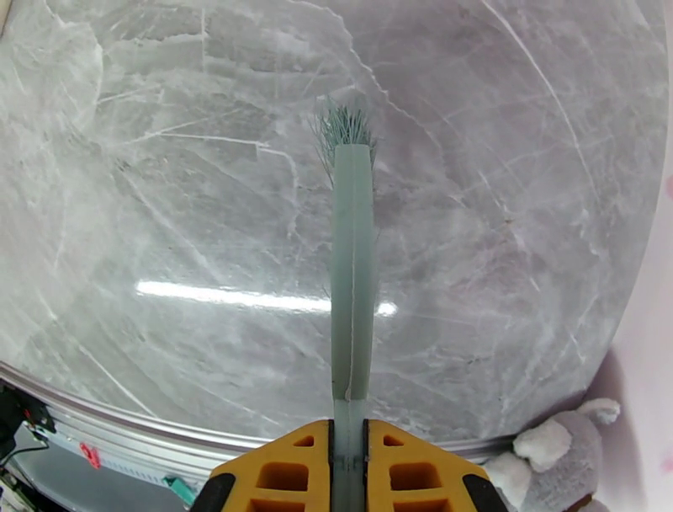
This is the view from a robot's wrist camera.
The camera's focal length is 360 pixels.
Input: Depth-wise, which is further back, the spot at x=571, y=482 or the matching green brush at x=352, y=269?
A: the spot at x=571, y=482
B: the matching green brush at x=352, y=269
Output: A: the spot at x=571, y=482
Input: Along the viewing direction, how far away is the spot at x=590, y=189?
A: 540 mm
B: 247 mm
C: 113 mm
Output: B: 247 mm
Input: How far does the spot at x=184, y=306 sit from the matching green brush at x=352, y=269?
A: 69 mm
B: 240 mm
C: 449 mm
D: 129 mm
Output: B: 240 mm
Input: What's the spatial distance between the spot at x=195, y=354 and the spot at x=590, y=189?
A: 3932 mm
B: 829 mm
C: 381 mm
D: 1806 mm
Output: C: 381 mm
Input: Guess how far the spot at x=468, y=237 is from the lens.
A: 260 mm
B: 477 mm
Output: A: 260 mm
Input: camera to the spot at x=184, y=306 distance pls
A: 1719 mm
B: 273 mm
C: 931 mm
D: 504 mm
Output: B: 273 mm
